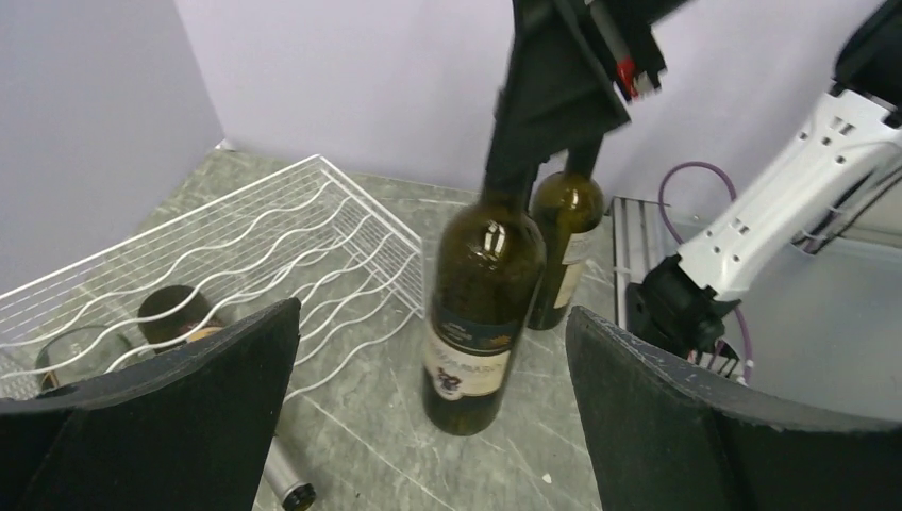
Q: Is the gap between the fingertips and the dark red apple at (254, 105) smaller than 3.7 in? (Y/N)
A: This photo doesn't show any dark red apple.
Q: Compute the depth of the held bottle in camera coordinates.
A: 12.4 in
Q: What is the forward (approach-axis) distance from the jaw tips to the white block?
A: I can't find the white block in this picture.
